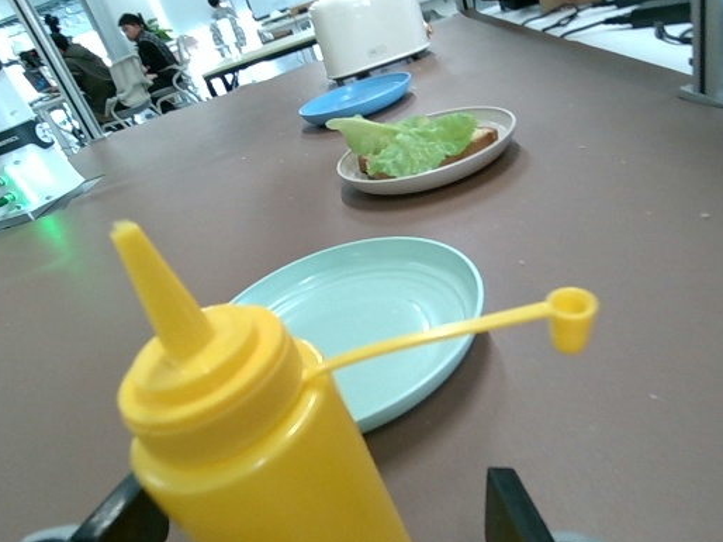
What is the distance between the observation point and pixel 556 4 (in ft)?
3.917

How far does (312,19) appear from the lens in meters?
1.154

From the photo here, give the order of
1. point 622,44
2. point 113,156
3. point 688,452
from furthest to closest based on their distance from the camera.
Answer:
point 113,156 > point 622,44 > point 688,452

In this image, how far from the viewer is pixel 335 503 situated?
11.5cm

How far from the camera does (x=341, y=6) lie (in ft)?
3.628

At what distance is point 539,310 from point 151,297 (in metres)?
0.077

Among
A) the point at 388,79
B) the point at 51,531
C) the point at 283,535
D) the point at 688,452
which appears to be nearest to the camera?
the point at 283,535

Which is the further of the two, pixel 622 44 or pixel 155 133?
pixel 155 133

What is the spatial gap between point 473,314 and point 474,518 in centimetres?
12.0

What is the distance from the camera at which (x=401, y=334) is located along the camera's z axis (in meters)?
0.342

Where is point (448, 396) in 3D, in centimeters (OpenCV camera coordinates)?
(4.7, 6.8, 29.2)

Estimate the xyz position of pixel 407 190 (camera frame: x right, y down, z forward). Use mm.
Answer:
(45, -78, 531)

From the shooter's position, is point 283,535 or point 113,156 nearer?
point 283,535

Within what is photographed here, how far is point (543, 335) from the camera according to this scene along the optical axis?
0.310 meters

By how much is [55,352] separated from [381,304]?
0.313 meters

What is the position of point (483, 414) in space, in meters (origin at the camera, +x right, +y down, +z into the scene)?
(0.062, 0.073, 0.274)

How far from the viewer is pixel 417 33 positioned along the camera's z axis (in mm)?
1154

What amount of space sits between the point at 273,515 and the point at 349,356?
0.035m

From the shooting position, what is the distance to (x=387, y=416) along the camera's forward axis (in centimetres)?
26.5

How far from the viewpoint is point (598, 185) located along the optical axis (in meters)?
0.447

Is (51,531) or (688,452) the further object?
(51,531)

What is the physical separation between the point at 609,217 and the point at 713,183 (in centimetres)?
8.0

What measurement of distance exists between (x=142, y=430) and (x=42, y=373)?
429 millimetres
